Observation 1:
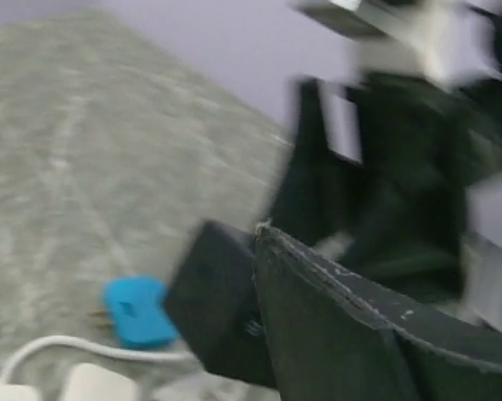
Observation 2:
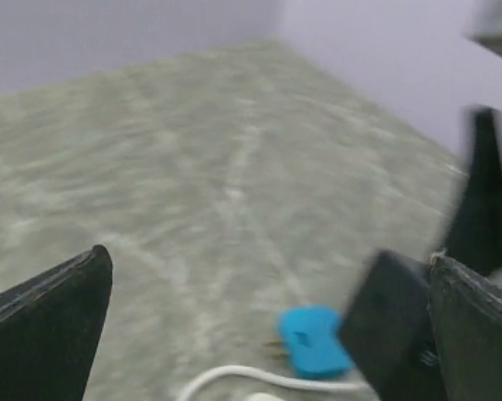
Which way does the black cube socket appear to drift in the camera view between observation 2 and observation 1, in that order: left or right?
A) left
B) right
A
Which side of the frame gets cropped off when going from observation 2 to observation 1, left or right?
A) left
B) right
A
